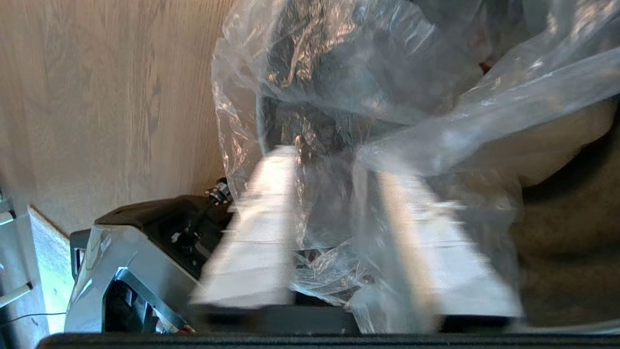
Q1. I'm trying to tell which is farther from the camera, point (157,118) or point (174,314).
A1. point (157,118)

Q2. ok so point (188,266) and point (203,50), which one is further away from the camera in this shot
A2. point (203,50)

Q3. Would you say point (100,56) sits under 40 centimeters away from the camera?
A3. no

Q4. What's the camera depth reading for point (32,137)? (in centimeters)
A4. 92.5 centimeters

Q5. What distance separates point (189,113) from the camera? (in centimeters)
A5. 61.2 centimeters

